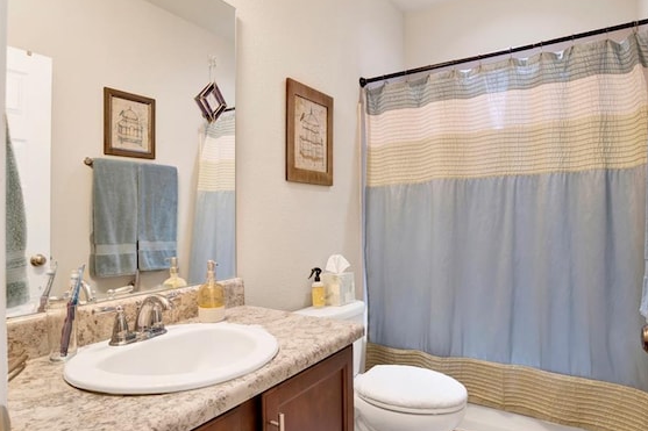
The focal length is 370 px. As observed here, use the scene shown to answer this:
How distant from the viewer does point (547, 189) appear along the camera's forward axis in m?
1.76

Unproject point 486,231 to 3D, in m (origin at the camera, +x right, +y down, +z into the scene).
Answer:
(0.85, 0.09, 1.90)

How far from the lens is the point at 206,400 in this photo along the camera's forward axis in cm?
65

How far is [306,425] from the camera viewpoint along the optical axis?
3.00ft

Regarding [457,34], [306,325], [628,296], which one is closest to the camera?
[306,325]

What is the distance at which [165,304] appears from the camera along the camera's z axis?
1078mm

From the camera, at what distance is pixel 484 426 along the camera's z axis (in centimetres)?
192

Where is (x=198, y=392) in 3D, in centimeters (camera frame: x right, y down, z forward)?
(-23, 32, 68)

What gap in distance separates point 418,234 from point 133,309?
1.49 m

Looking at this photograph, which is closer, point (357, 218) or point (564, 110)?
point (564, 110)

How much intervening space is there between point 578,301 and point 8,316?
6.79 feet

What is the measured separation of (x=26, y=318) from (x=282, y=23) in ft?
4.67

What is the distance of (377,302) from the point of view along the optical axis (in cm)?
223

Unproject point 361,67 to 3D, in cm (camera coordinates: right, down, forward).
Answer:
(23, -89, 223)

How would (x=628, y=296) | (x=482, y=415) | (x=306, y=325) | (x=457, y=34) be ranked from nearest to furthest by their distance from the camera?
(x=306, y=325) < (x=628, y=296) < (x=482, y=415) < (x=457, y=34)

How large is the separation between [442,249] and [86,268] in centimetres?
162

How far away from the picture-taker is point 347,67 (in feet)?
6.94

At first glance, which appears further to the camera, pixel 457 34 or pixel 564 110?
pixel 457 34

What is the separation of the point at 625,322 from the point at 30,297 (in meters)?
2.14

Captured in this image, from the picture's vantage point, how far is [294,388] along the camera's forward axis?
0.87 metres

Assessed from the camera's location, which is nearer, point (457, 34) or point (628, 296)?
point (628, 296)

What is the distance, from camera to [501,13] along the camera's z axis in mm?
2376

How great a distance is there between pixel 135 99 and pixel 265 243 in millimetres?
708
